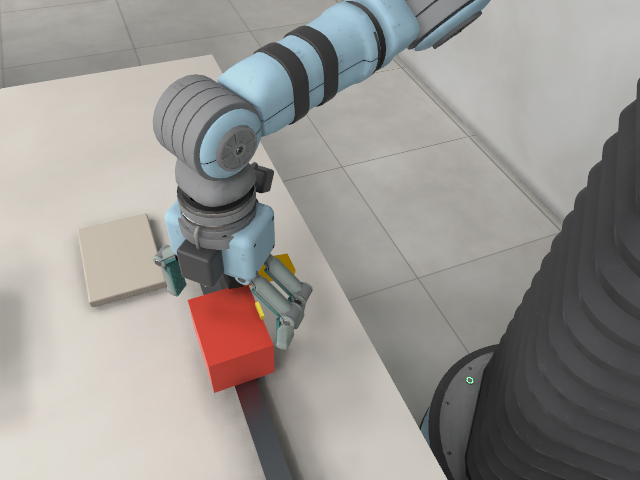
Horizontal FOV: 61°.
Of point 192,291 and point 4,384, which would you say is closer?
point 4,384

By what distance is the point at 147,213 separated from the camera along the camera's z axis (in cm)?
82.6

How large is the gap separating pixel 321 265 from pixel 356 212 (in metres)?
1.211

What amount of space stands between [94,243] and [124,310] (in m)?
0.122

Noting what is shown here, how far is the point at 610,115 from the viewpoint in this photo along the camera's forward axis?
1671mm

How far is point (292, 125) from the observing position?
2.313 metres

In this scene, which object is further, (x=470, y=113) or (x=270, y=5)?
(x=270, y=5)

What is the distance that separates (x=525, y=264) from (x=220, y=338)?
149.2cm

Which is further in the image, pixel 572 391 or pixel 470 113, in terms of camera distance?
pixel 470 113

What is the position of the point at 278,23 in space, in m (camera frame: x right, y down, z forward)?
(-0.227, -1.184, 2.945)

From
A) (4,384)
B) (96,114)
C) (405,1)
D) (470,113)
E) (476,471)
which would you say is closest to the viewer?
(405,1)

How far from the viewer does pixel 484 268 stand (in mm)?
1809

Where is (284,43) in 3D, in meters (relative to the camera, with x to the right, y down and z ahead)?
(-0.027, -0.150, 0.413)

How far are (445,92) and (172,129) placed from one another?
2.270 metres

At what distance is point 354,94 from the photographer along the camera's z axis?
2498 millimetres

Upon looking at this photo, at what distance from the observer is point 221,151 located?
0.368 meters

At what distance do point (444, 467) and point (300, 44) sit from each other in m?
0.978

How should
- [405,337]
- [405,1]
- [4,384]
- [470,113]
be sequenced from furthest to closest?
[470,113], [405,337], [4,384], [405,1]

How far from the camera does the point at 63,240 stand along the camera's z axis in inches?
30.76

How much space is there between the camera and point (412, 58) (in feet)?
8.663

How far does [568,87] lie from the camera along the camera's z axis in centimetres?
179.5

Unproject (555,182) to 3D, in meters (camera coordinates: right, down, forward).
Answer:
(0.858, -0.210, 1.963)

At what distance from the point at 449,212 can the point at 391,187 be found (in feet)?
0.789
